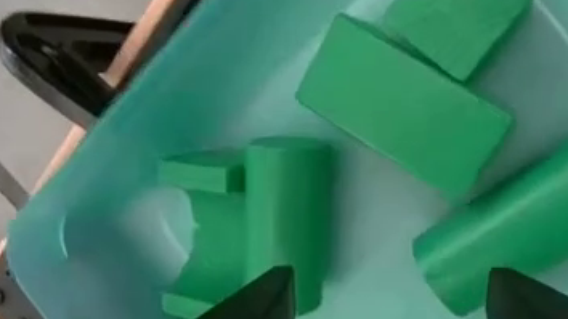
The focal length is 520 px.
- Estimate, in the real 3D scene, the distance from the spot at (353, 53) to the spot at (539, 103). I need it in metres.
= 0.064
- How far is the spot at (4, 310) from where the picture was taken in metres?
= 0.256
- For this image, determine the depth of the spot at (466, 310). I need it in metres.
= 0.159
